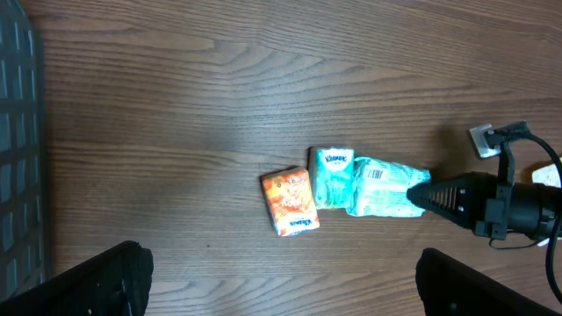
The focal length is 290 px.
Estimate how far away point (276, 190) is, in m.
0.326
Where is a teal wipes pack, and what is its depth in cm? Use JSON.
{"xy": [330, 168], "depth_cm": 33.7}
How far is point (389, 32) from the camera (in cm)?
36.2
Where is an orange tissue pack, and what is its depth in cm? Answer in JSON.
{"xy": [287, 191], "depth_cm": 32.7}
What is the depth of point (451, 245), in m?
0.442
